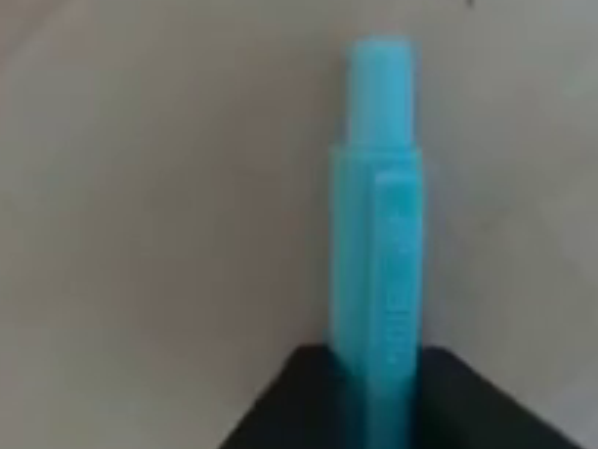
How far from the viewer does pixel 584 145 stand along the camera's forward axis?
0.103 meters

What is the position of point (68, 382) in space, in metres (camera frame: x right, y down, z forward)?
(-0.026, 0.018, 0.105)

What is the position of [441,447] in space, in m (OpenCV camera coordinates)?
(0.012, 0.020, 0.083)

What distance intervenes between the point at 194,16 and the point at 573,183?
45 millimetres

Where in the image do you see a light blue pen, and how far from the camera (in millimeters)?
(376, 324), 100 millimeters

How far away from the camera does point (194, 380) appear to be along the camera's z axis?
0.106 metres

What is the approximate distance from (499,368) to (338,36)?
0.137 ft

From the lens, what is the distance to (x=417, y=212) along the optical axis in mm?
99

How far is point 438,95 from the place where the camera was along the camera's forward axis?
101mm

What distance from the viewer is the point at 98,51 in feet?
0.317

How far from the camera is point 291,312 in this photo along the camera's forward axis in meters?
0.105

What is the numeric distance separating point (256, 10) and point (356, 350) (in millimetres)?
37

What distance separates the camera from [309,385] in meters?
0.093

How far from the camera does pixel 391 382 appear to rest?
0.100 meters

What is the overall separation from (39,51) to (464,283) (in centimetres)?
5.2
